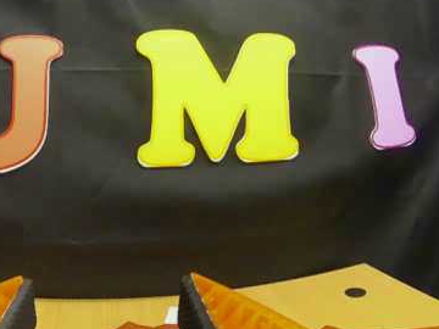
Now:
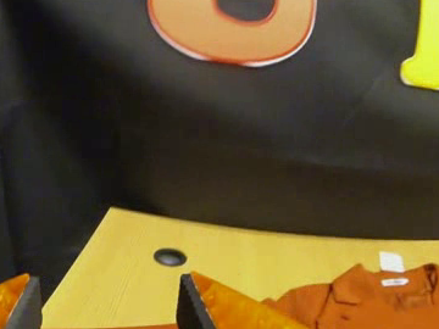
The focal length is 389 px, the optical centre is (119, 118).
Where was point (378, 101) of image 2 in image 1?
[119, 187]
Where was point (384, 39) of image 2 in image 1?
[119, 130]
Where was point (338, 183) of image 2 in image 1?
[101, 259]
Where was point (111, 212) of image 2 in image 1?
out of view
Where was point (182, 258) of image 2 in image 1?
out of view
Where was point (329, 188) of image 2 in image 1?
[94, 264]
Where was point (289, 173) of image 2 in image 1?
[52, 255]
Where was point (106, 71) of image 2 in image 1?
out of view
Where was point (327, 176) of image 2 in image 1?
[88, 254]
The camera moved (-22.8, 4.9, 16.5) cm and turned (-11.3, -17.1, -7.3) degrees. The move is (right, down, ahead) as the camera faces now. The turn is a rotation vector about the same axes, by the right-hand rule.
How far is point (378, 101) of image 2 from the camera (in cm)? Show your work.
Same point in image 1: (119, 187)
Lens distortion: too large to triangulate
Depth ≈ 55.7 cm
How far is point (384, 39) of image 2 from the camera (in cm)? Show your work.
Same point in image 1: (119, 130)
Lens distortion: too large to triangulate
Depth ≈ 54.0 cm
